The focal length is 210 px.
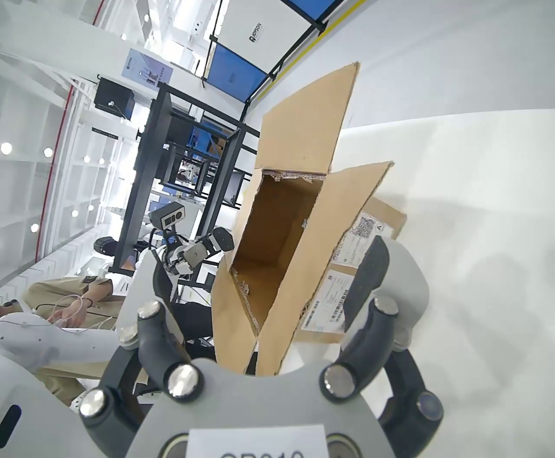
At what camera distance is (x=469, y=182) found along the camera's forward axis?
0.242 meters

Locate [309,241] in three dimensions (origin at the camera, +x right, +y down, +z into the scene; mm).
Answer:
(41, 17, 241)

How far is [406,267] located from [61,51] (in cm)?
478.8

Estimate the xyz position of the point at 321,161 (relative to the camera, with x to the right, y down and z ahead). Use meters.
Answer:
(0.058, -0.080, 0.253)

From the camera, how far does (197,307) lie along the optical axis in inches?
41.21

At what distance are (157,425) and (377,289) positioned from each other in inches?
2.97

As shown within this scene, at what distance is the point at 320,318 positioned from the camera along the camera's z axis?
310 mm

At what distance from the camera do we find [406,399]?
0.223 ft

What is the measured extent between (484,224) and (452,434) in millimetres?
225

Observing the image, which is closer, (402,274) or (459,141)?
(402,274)

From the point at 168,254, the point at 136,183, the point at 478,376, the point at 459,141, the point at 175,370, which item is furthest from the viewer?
the point at 136,183

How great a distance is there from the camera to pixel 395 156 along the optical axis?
1.144 ft

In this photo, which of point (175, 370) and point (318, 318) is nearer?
point (175, 370)

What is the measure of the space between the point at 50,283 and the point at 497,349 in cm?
129.1

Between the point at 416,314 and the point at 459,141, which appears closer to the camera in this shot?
the point at 416,314

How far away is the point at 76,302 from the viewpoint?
2.595 ft

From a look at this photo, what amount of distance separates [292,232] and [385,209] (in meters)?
0.305

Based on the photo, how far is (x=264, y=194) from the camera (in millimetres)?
531

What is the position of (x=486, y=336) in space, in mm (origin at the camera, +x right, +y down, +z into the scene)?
(216, 109, 197)

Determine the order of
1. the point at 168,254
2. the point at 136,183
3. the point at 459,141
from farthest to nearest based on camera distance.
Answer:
1. the point at 136,183
2. the point at 168,254
3. the point at 459,141

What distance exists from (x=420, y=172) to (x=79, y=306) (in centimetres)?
115.9

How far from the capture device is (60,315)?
2.432ft

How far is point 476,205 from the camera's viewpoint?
9.10 inches
